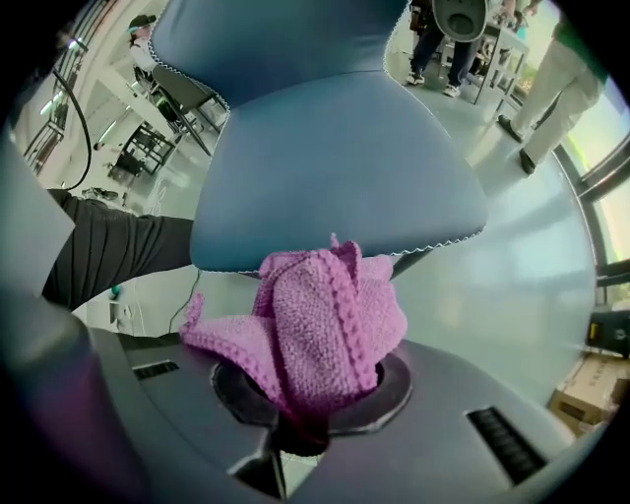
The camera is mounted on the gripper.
What's the distance from my viewpoint to the spot at pixel (x=195, y=171)? Round it. -> The depth is 103 centimeters.
camera to the spot at pixel (x=198, y=186) distance pls
Round it. -> 94 centimeters from the camera.
Let me know the depth of the spot at pixel (x=194, y=147). Round it. -> Close to 125 centimeters.
How far is it from the spot at pixel (x=194, y=147) over to the spot at pixel (x=198, y=186)? Round it. -> ~95 centimeters
